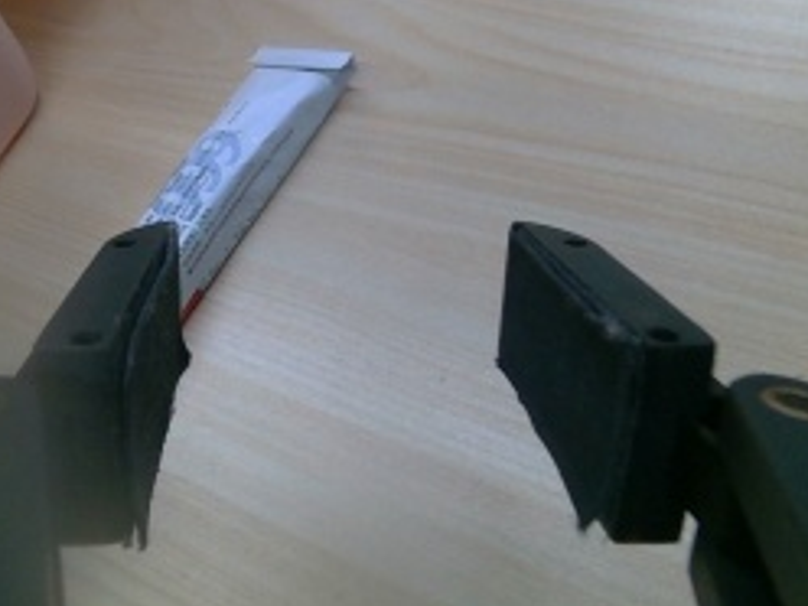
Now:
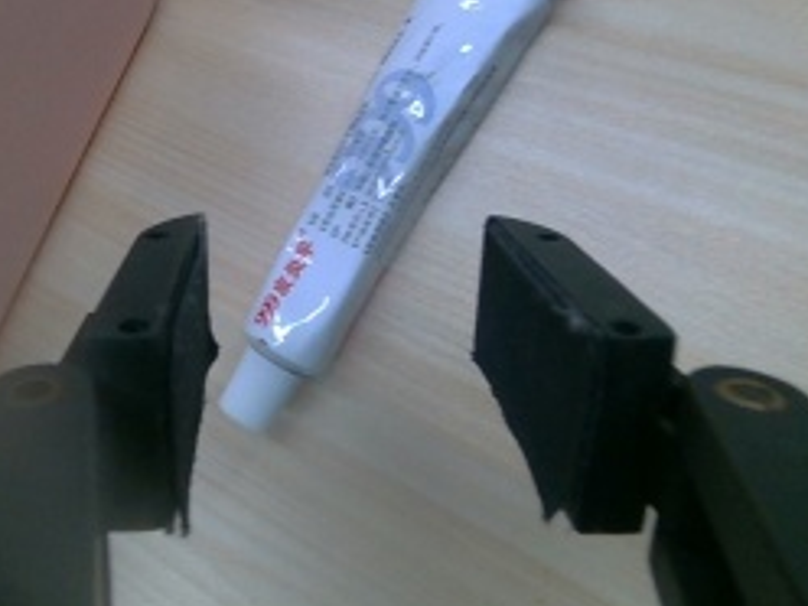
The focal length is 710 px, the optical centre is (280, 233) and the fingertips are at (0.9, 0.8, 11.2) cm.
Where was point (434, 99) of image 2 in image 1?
[240, 148]
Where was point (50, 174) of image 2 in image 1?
out of view
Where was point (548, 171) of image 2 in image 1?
[346, 211]
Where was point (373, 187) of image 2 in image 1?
[185, 212]
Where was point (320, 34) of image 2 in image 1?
[163, 125]
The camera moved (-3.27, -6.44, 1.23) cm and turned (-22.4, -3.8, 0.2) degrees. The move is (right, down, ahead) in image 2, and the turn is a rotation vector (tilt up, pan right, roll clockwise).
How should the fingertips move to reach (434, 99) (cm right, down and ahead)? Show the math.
Match in image 1: (240, 148)
Lens distortion: small
With the camera's turn undone = (240, 148) rotated by (22.4, 3.8, -0.2) degrees = (285, -164)
Disparity in y = -164 - 99 = -263 px
Pixels from centre = -164 - 233 = -397 px
Depth = (focal length * move down - pixels from centre * move ahead) / disparity = (710 * (-6.44) - (-397) * 1.23) / (-263) = (-4572.4 - (-488.31)) / (-263) = -4084.09 / (-263) = 15.5 cm
Right of the camera = (x - centre x) * depth / focal length = (434 - 280) * 15.5 / 710 = 3.4 cm
Down from the camera = (y - centre y) * depth / focal length = (99 - 233) * 15.5 / 710 = -2.9 cm
Offset = (right, down, depth) - fingertips = (3.4, -2.9, 15.5) - (0.9, 0.8, 11.2) = (2.5, -3.7, 4.3) cm
Is that point where the fingertips would close? no
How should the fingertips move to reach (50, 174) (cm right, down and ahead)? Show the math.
Match in image 1: out of view, so can't triangulate
Estimated depth ~ 18.4 cm
Right of the camera = (x - centre x) * depth / focal length = (50 - 280) * 18.4 / 710 = -6.0 cm
Down from the camera = (y - centre y) * depth / focal length = (174 - 233) * 18.4 / 710 = -1.5 cm
Offset = (right, down, depth) - fingertips = (-6.0, -1.5, 18.4) - (0.9, 0.8, 11.2) = (-6.9, -2.3, 7.2) cm
Is that point where the fingertips would close? no
